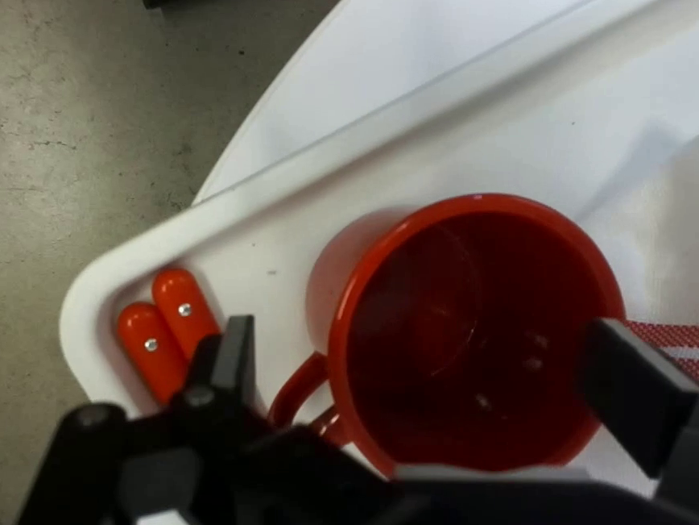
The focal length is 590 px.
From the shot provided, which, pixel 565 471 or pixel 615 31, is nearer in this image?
pixel 565 471

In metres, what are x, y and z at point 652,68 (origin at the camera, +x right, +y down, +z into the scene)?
(0.122, -0.079, 0.252)

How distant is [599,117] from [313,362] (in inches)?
6.00

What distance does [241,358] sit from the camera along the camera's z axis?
0.128 meters

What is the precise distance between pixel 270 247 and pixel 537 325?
0.330 ft

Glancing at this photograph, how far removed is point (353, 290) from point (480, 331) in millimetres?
101

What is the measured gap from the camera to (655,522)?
0.269 ft

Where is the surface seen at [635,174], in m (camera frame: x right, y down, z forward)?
(0.118, -0.036, 0.257)

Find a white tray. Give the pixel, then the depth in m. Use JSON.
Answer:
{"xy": [270, 184], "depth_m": 0.205}

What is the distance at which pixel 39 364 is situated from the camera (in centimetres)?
97.4

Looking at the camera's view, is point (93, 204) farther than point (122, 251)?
Yes

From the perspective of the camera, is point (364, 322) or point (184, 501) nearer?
point (184, 501)

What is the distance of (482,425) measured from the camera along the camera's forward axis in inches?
8.00

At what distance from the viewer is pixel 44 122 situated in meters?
0.892

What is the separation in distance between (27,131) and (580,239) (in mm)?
940

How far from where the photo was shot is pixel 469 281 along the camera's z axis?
0.236 meters

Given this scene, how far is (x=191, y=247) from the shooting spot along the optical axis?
207 millimetres

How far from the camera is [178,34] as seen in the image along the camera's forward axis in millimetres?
903
